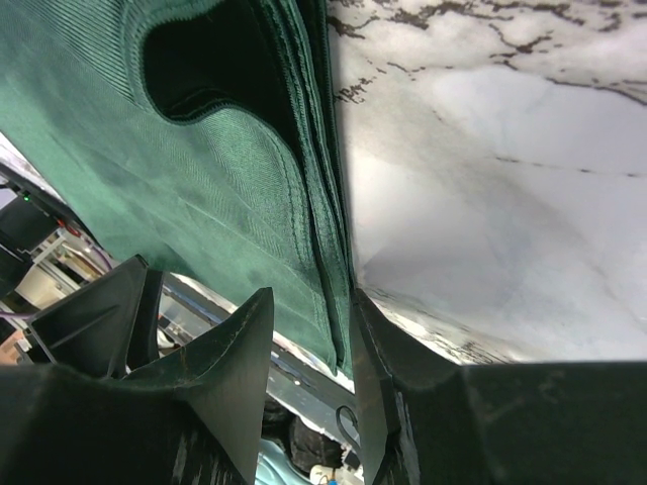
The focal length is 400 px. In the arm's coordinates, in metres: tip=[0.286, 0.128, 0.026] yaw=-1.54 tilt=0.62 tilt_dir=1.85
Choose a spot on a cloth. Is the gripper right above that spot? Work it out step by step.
Cloth: pixel (176, 118)
Spot straight below the gripper: (324, 277)
Offset right in the image ≈ -0.028 m
Offset up in the image ≈ 0.077 m
Image right, in the arm's axes = (cos(yaw), sin(yaw)) = (cos(-1.54), sin(-1.54)) = (0.031, -1.000)
Image up, in the arm's axes = (-sin(yaw), cos(yaw)) = (1.000, 0.031)
Move = offset right × image right + offset up × image up = -0.028 × (0.031, -1.000) + 0.077 × (1.000, 0.031) = (0.076, 0.030) m
New position = tip + move = (0.286, 0.128) + (0.076, 0.030) = (0.362, 0.158) m
Length of the move = √(0.076² + 0.030²) = 0.082 m
Lined up (within 0.02 m)? 0.082 ≥ 0.02, so no
